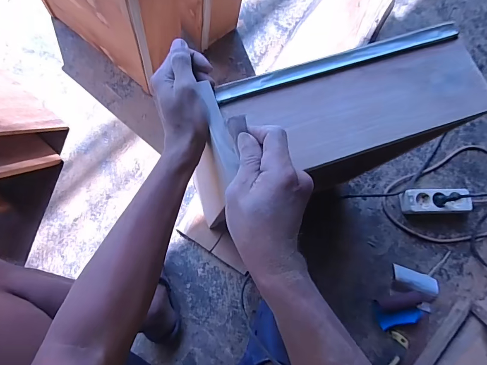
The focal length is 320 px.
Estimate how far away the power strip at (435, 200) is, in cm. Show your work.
Opposite edges: (399, 202), (472, 201)
True size ≈ 18.1 cm
Size in the image = √((472 - 399)² + (202 - 201)²) = 73 px
Depth = focal length × true size / size in the image = 320 × 18.1 / 73 = 79.3 cm
